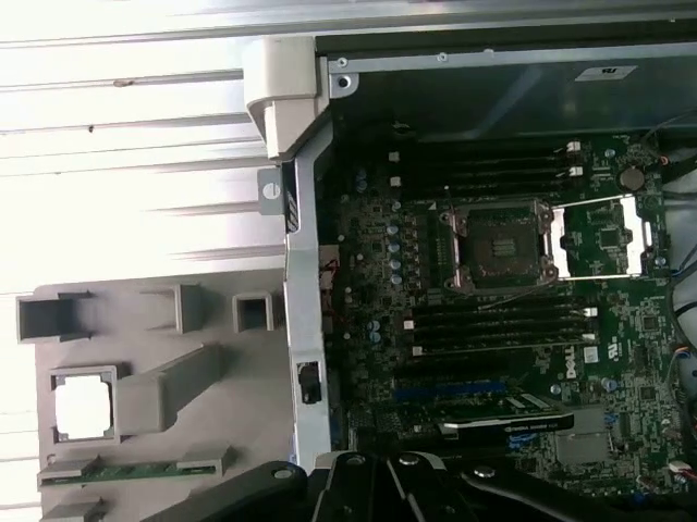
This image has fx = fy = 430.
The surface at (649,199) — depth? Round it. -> Approx. 37 centimetres.
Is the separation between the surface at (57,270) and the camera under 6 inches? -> Nope.
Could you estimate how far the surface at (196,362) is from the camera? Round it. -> Approx. 31 centimetres.
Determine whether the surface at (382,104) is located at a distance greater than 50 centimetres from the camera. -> Nope.
